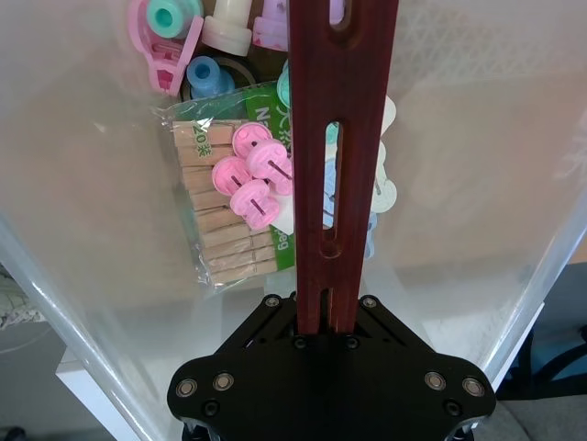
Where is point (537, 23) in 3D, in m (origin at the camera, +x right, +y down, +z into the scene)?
(0.153, -0.123, 0.223)

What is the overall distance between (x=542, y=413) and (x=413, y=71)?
5.053 feet

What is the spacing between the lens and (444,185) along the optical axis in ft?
0.966

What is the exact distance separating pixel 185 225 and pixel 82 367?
203 millimetres

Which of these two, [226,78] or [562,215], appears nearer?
[226,78]

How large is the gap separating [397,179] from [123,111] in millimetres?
202

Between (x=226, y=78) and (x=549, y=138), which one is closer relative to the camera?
(x=226, y=78)

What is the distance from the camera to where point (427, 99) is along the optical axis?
245mm

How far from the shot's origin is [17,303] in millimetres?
947

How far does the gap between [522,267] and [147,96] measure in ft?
1.270

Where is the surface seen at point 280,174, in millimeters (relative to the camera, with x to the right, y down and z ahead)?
(-7, -29, 225)

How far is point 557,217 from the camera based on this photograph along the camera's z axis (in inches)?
13.14

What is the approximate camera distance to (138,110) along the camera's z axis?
0.732 feet

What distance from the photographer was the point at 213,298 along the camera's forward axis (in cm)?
34.4

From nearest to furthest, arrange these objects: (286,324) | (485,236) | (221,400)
1. (221,400)
2. (286,324)
3. (485,236)

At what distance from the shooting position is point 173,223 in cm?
28.6

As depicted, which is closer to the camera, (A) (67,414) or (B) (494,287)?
(B) (494,287)

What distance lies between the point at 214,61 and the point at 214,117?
32 mm

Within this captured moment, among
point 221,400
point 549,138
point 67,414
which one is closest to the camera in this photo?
point 221,400

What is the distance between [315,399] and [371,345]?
2.8 cm

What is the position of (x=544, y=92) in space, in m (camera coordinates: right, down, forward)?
(0.177, -0.090, 0.250)

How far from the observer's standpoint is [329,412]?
0.327 ft

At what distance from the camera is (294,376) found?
110 mm
